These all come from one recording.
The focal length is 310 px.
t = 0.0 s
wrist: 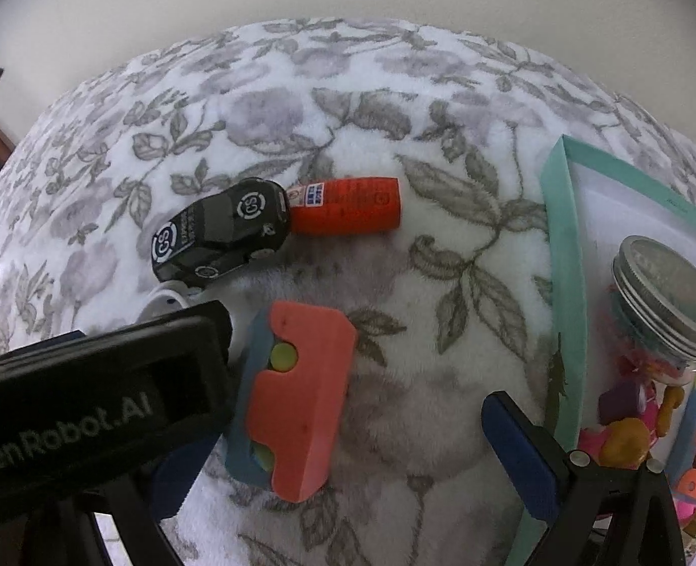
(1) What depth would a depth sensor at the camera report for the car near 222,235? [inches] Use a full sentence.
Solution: Measured from the camera, the car near 222,235 is 4.3 inches away.
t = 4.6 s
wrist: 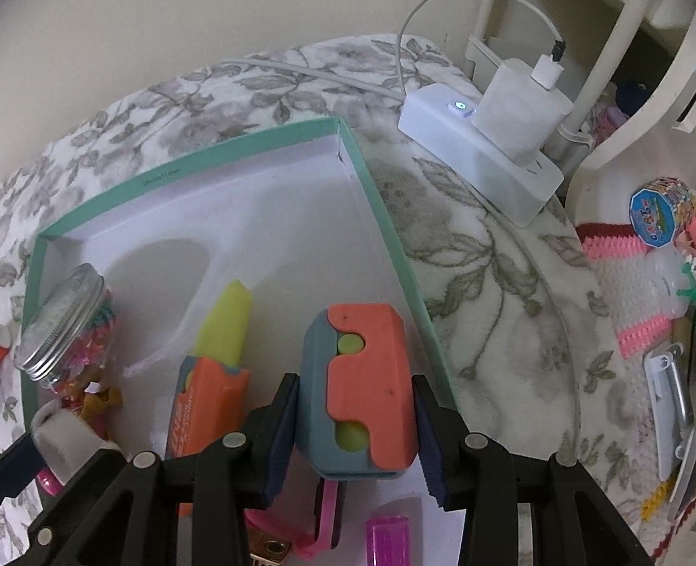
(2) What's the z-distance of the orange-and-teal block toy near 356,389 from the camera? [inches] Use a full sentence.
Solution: From the viewpoint of this photo, the orange-and-teal block toy near 356,389 is 4.0 inches away.
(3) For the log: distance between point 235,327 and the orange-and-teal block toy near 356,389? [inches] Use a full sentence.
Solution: Between point 235,327 and the orange-and-teal block toy near 356,389, the distance is 2.2 inches.
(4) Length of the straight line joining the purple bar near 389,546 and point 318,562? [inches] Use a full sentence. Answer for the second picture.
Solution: The vector from the purple bar near 389,546 to point 318,562 has a length of 1.4 inches.
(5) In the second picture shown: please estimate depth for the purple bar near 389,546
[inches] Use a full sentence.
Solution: From the lens, the purple bar near 389,546 is about 3.9 inches away.
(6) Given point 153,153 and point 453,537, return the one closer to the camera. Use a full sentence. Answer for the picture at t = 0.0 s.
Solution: Between point 153,153 and point 453,537, the one more in the foreground is point 453,537.
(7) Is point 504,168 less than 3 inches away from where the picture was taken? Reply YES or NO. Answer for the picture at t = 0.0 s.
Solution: NO.
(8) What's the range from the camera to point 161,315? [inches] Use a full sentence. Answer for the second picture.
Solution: Point 161,315 appears at a camera distance of 5.7 inches.
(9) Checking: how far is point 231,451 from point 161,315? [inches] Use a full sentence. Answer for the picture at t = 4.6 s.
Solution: The estimated distance from point 161,315 to point 231,451 is 4.2 inches.
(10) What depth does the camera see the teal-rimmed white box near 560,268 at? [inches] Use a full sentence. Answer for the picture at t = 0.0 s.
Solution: The teal-rimmed white box near 560,268 lies at roughly 4.5 inches from the camera.
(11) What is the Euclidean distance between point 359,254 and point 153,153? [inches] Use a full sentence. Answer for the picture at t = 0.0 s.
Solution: The segment joining point 359,254 and point 153,153 has a length of 7.0 inches.
